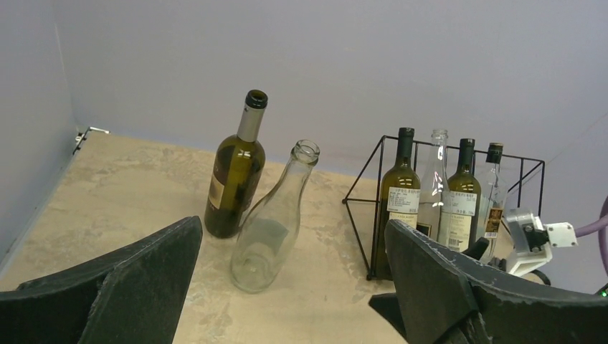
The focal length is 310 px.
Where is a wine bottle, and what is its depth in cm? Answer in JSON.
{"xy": [399, 193], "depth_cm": 57.2}
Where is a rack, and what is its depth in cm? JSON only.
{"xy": [522, 159], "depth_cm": 84.2}
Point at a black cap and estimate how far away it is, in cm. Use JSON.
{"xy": [256, 99], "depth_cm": 39.4}
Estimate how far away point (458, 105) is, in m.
0.719
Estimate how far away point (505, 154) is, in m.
0.851
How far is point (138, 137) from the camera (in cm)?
66.7
